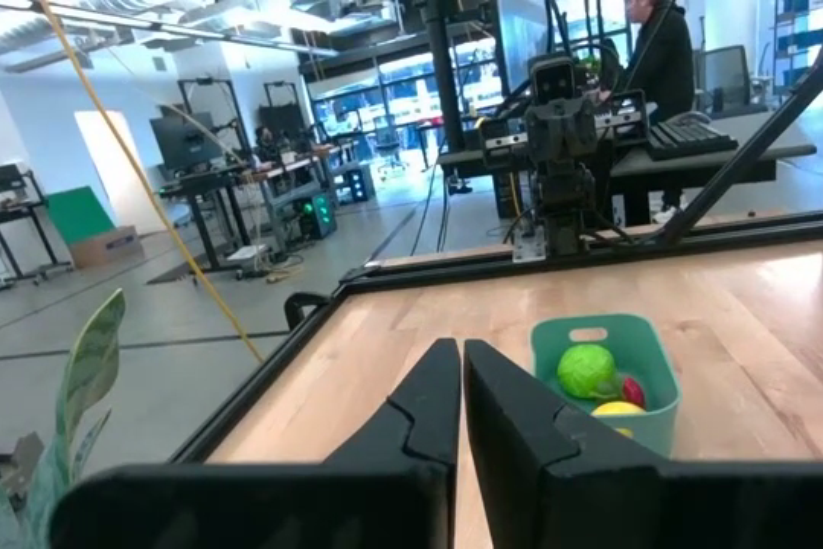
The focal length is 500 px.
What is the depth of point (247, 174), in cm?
391.1
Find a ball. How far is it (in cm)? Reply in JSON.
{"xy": [589, 380], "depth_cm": 40.5}
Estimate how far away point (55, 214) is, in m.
4.974
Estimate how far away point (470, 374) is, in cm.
9.2
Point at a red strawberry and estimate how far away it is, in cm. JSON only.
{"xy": [633, 394], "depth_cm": 38.7}
